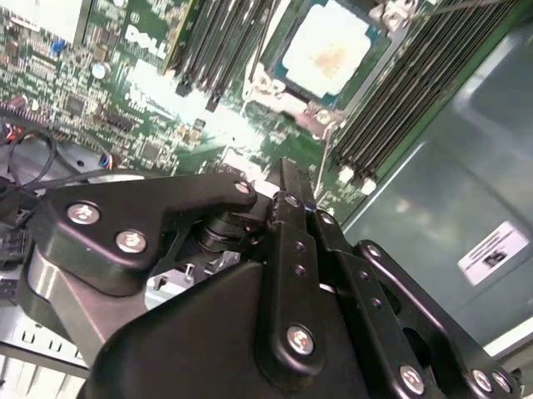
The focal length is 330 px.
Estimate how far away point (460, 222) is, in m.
0.174
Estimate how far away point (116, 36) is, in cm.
20.5
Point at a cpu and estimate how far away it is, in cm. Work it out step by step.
Position in the image: (329, 48)
Edges: (297, 31), (357, 68)
Size in pixels = sqrt((357 - 297)^2 + (68 - 31)^2) = 70 px
True size: about 4.3 cm
Distance from the camera = focal length * true size / size in pixels = 330 * 4.3 / 70 = 20.3 cm
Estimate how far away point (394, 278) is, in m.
0.112
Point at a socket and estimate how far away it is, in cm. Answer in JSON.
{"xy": [279, 96], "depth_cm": 21.8}
